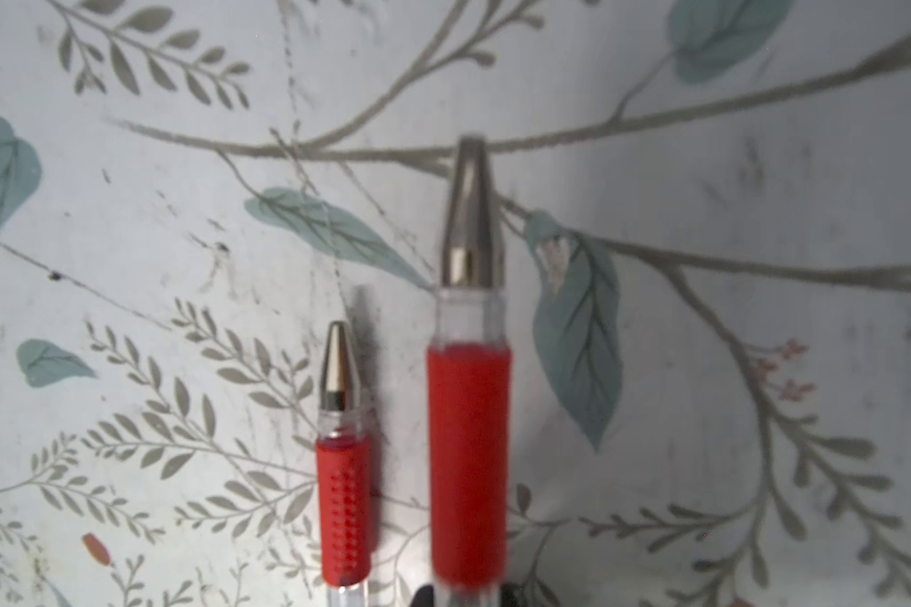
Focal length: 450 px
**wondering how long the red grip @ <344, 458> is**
That's around 3.0 cm.

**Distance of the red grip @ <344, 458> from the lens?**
About 8.6 cm from the camera.

